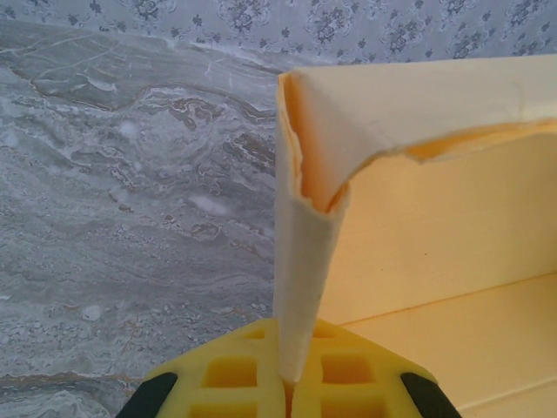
Q: depth from camera for pixel (44, 404)
(Unit: centimetres) Just the number.
A: 18.3
Q: Can you estimate how far pixel (157, 293) is from the upright folded wall at (300, 261)? (Unit: centimetres) Just the number.
A: 20.6
Q: camera to pixel (313, 33) distance pls
(Unit: centimetres) Just the number.
A: 46.6
Q: What distance separates the upright folded wall at (300, 261) from the camera? (Unit: centimetres) Just the number.
A: 5.2
Q: Compare the depth of pixel (157, 293) and pixel (174, 218); which is closer to the camera?
A: pixel (157, 293)
Q: closer one? pixel (208, 287) / pixel (456, 248)
A: pixel (456, 248)
Q: At what distance from the camera does pixel (201, 239) appear? (Unit: centimetres) Just the number.
A: 26.4
